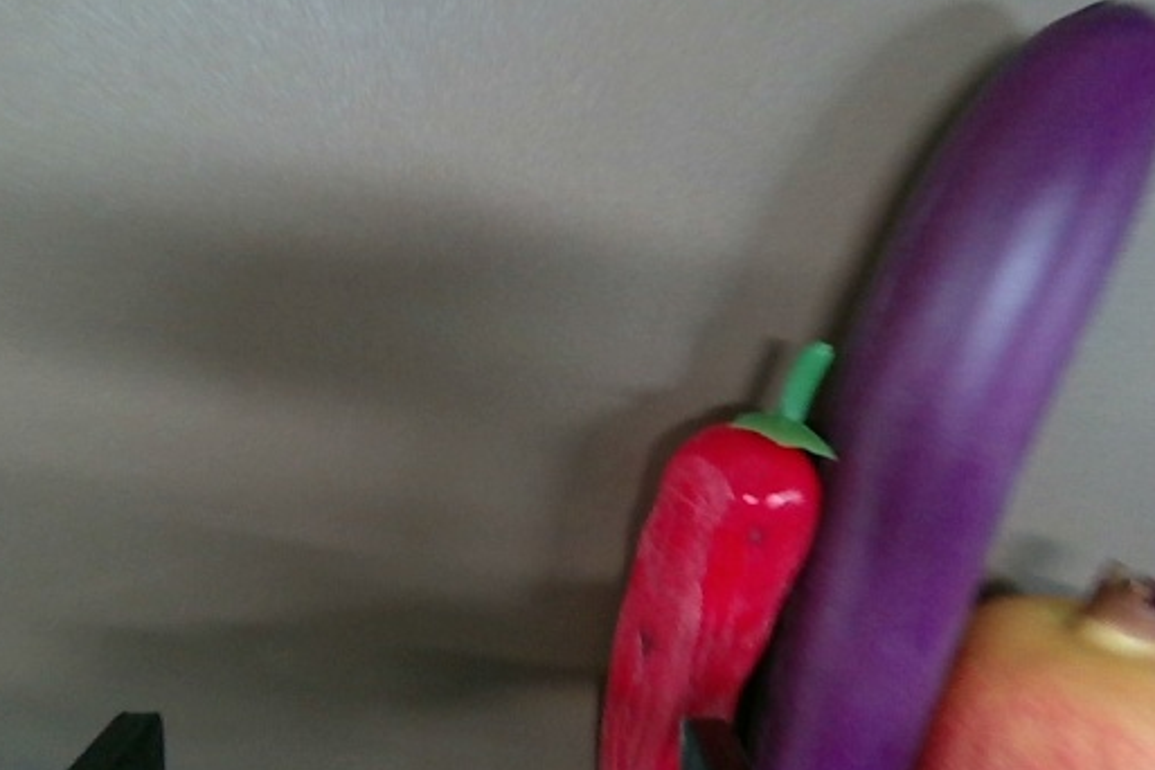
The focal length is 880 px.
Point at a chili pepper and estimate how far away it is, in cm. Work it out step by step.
Position in the image: (726, 536)
Edges: (624, 596), (769, 638)
Size in pixels = √((769 - 624)² + (638 - 596)²) = 151 px
Real size ≈ 3.1 cm
Distance = focal length · real size / size in pixels = 880 · 3.1 / 151 = 18.1 cm
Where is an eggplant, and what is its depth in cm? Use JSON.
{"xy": [1009, 228], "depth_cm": 15.7}
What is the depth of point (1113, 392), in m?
0.217
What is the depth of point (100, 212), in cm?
16.1
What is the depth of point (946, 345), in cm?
16.4
